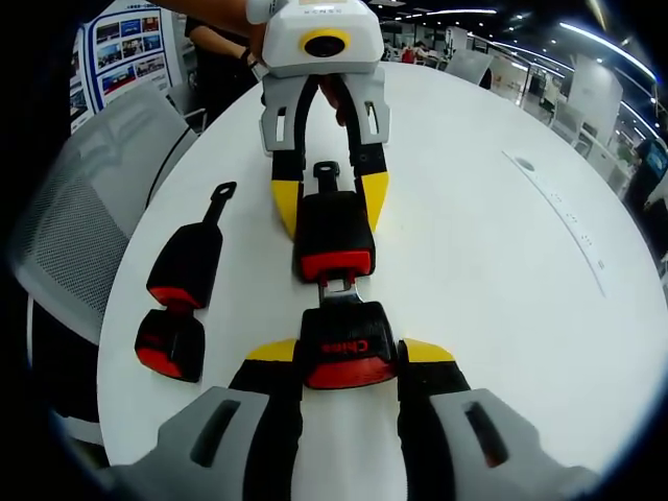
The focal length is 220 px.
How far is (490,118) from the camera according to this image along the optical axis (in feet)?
1.349

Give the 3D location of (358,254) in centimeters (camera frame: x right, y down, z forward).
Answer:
(1.1, 0.5, 13.5)

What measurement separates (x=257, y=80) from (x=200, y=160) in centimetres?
86.9

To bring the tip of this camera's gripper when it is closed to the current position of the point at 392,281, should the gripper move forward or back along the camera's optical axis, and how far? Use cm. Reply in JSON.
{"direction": "forward", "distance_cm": 2.5}

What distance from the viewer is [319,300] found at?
13.6 cm

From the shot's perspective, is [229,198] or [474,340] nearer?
[474,340]

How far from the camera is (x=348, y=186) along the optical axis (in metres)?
0.216

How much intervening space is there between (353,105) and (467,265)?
0.152 meters

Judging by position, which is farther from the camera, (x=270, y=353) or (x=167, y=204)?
(x=167, y=204)

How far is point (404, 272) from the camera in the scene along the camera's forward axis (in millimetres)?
154

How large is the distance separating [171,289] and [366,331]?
13.0 cm

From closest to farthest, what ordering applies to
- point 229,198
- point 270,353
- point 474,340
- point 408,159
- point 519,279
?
1. point 270,353
2. point 474,340
3. point 519,279
4. point 229,198
5. point 408,159

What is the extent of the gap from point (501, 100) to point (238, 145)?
106.4 centimetres

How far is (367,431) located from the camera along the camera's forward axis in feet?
0.296

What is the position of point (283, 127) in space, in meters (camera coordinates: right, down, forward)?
(-0.042, -0.086, 0.142)

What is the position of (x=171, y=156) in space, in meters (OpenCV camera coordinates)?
(-0.329, -0.174, 0.310)

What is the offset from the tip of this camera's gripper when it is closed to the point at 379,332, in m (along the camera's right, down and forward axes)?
(0.016, -0.017, -0.018)

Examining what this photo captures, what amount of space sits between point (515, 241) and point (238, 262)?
0.834ft

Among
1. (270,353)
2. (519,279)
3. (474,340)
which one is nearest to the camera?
(270,353)

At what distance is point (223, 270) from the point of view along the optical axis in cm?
16.0

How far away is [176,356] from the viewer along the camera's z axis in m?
0.093

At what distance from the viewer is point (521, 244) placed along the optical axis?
0.164 metres

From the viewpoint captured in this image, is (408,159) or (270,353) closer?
(270,353)

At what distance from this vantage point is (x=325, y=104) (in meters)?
0.407

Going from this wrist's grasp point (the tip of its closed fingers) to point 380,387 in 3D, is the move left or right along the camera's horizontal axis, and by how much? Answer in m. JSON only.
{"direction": "right", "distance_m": 0.019}

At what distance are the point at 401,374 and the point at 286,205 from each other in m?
0.135

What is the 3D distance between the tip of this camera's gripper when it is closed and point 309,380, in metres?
0.037
